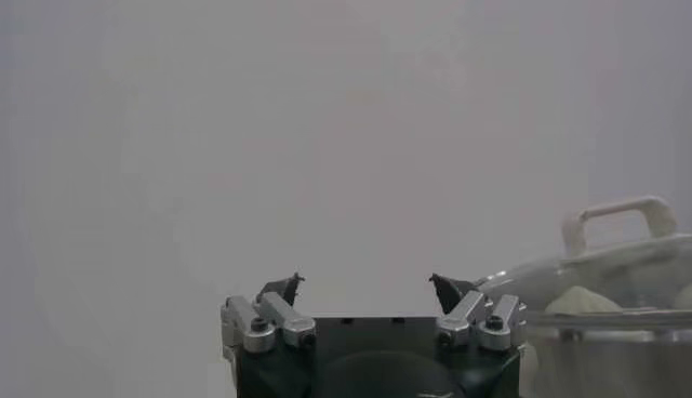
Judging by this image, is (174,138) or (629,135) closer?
(174,138)

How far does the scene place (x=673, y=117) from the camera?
66.4cm

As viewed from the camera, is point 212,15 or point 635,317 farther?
point 212,15

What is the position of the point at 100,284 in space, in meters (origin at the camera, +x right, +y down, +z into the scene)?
(-0.361, 0.123, 0.513)

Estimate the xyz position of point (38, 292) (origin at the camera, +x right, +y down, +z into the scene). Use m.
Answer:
(-0.440, 0.131, 0.501)

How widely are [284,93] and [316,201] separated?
17.6 cm

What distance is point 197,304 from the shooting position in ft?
1.739

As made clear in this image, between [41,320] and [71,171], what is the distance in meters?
0.215

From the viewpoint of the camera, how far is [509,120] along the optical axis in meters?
0.616

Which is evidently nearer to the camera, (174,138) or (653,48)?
(174,138)

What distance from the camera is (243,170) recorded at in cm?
54.6

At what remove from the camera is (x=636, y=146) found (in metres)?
0.652

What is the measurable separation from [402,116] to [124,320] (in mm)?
526

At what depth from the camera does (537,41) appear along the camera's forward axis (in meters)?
0.627

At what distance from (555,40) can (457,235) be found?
39.5 centimetres

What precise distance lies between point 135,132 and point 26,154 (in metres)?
0.150

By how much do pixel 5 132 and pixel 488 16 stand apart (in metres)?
0.771

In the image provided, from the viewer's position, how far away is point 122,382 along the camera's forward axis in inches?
20.13

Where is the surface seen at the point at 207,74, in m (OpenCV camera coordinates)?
(-0.215, -0.193, 0.541)

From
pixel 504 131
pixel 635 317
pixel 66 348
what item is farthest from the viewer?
pixel 504 131

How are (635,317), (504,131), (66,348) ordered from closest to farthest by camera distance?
(635,317) → (66,348) → (504,131)

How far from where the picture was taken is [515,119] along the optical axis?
2.026 feet

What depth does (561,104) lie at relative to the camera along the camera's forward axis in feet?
2.076
